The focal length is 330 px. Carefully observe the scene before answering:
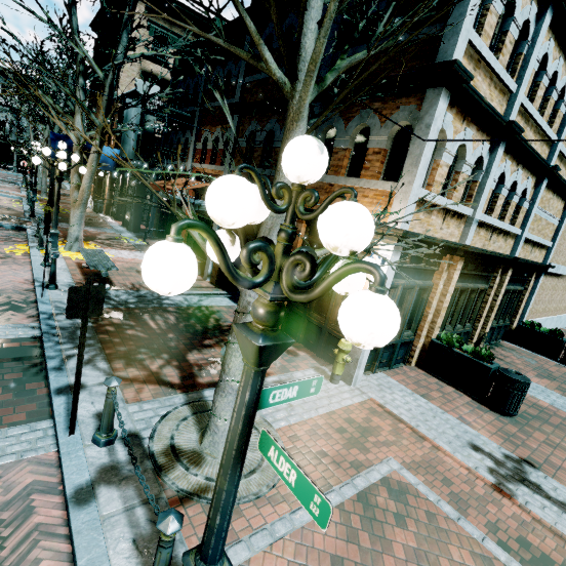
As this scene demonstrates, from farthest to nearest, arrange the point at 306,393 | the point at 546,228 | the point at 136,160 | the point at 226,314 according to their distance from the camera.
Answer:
the point at 136,160 > the point at 546,228 > the point at 226,314 > the point at 306,393

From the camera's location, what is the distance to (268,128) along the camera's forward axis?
9.78 m

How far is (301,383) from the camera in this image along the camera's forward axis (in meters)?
2.34

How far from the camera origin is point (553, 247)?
1337 centimetres

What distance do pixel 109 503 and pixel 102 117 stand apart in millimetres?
10980

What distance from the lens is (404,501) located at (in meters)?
4.50

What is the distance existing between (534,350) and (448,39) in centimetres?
1235

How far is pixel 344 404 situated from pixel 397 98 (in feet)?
19.9

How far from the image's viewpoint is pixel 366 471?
4.82 metres

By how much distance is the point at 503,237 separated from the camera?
10195mm

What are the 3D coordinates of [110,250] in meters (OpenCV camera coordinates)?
(-7.06, -1.33, 12.96)

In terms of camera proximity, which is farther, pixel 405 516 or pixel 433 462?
pixel 433 462

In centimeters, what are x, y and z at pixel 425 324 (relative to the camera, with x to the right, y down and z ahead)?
(364, 106, 873)

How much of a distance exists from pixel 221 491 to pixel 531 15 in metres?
10.2

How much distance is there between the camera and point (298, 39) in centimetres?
315

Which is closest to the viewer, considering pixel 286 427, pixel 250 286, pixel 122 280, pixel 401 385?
pixel 250 286

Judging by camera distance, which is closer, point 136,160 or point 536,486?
point 536,486

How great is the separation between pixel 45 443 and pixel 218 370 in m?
2.96

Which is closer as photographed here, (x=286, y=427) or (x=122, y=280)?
(x=286, y=427)

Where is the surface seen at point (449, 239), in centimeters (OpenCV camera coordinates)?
(396, -106, 804)

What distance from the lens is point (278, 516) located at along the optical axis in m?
3.81

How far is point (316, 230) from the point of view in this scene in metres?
8.32

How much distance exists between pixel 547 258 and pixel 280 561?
49.3 feet
